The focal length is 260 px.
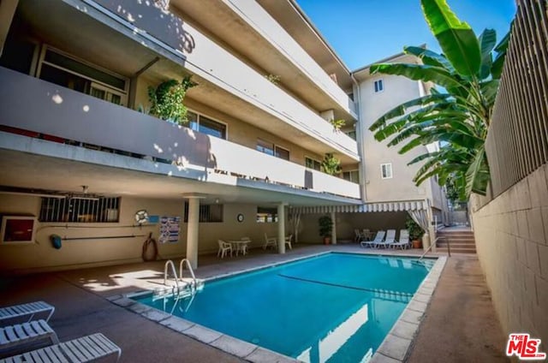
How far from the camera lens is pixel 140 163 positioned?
635 centimetres

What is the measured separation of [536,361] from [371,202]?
17.1 m

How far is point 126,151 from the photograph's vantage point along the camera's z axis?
6043 millimetres

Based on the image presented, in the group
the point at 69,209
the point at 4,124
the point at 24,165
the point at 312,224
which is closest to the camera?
the point at 4,124

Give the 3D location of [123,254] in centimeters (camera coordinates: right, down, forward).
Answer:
(-666, 325, 1151)

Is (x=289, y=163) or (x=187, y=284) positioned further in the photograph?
(x=289, y=163)

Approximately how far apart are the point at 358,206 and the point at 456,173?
11070mm

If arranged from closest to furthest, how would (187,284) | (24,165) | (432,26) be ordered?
(432,26) → (24,165) → (187,284)

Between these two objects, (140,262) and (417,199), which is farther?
(417,199)

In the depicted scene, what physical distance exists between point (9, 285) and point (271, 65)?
43.9 ft

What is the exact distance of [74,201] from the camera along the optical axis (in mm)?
10445

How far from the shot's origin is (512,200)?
2752 mm

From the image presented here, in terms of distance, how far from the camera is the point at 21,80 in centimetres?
472

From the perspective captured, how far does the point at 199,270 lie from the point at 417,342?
7880 millimetres

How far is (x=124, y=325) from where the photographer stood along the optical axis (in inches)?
195

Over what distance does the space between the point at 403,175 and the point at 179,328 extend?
16772mm

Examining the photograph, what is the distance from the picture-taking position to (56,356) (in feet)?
9.18

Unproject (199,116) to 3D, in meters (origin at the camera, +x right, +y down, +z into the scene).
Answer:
(-3.10, -2.67, 10.73)

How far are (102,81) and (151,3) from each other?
2.78 meters

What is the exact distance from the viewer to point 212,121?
11.4 m

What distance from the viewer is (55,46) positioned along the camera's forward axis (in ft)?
22.9

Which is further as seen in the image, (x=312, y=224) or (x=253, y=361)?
(x=312, y=224)

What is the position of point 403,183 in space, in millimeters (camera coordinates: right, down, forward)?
(8707, 144, 17422)
